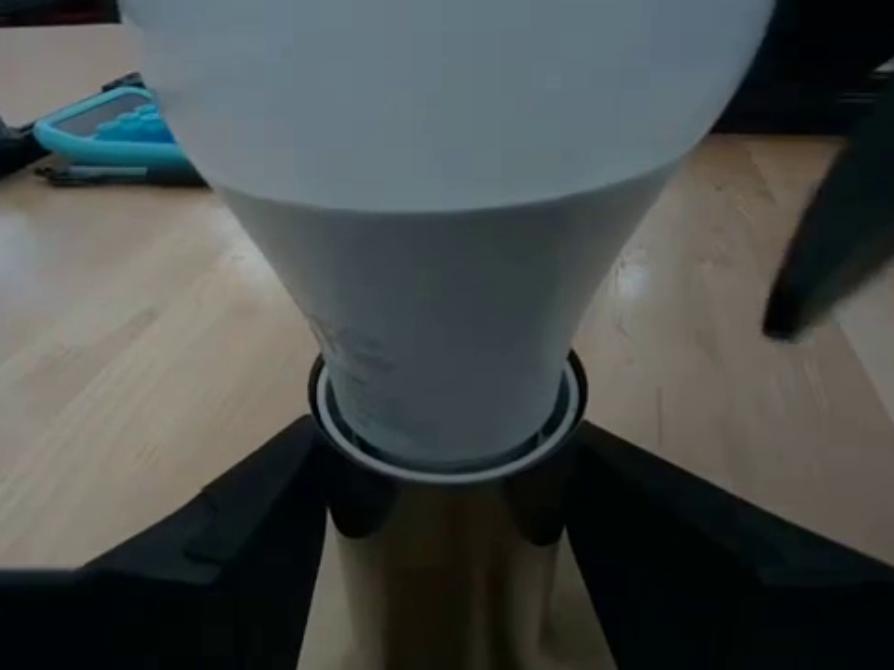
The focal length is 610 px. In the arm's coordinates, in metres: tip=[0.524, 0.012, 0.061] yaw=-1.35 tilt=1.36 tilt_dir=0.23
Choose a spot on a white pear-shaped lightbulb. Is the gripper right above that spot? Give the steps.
White pear-shaped lightbulb: pixel (438, 142)
Spot straight below the gripper: (439, 630)
Error right in the picture ≈ -0.004 m
Error up in the picture ≈ -0.040 m (measured in the arm's xy plane; from this camera angle, the point appears above the landing spot)
Picture right, in the arm's axes = (cos(yaw), sin(yaw)) = (cos(-1.35), sin(-1.35)) = (0.219, -0.976)
Picture up, in the arm's axes = (-sin(yaw), cos(yaw)) = (0.976, 0.219)
Move = error right · picture right + error up · picture up = -0.004 · (0.219, -0.976) + (-0.040) · (0.976, 0.219) = (-0.040, -0.005) m
New position = tip + move = (0.524, 0.012) + (-0.040, -0.005) = (0.484, 0.007) m
Length of the move = √((-0.040)² + (-0.005)²) = 0.040 m
Lined up (within 0.02 m)? 0.040 ≥ 0.02, so no
